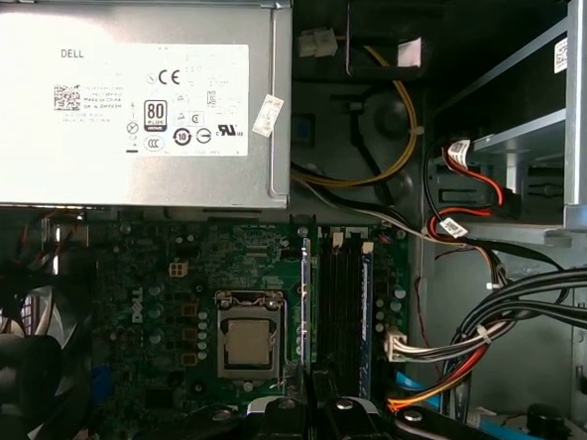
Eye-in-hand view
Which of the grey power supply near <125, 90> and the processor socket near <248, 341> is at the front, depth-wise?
The grey power supply.

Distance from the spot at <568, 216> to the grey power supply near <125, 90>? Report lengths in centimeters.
Approx. 17.6 cm.

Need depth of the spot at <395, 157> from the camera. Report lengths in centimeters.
Approx. 30.3 cm.

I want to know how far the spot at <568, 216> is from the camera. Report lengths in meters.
Approx. 0.151 m.

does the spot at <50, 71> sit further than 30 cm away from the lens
Nope.

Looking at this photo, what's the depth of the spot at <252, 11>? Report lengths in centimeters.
Approx. 14.8 cm.

